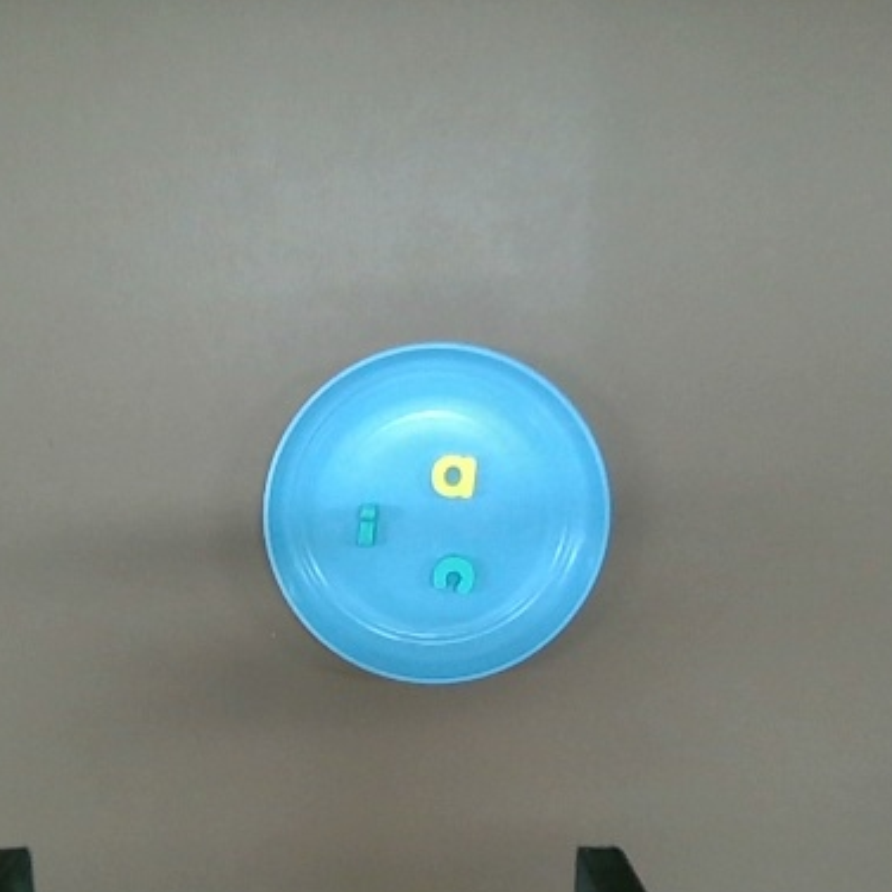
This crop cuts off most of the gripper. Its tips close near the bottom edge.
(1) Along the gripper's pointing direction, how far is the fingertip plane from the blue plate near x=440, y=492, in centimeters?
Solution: 38.4 cm in the pointing direction.
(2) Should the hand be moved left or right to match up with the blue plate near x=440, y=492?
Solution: That's right.
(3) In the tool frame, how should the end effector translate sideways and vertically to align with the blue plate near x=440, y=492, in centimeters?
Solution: Go 5.3 cm right and 4.5 cm up.
